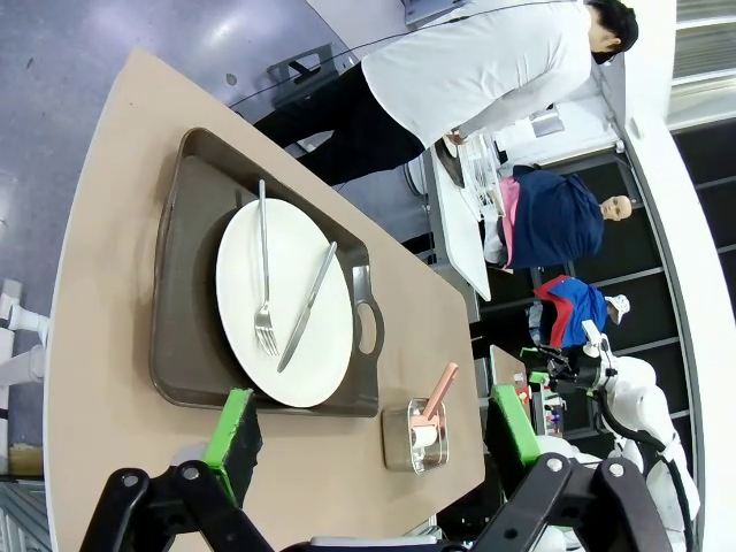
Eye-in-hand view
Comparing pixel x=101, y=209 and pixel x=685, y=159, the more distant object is pixel x=685, y=159.
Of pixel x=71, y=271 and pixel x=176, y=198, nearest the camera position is pixel x=71, y=271.
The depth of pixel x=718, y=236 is 3.4 m.
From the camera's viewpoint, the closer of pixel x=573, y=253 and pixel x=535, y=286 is pixel x=573, y=253.
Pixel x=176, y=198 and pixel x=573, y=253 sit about 2.3 m from each other.
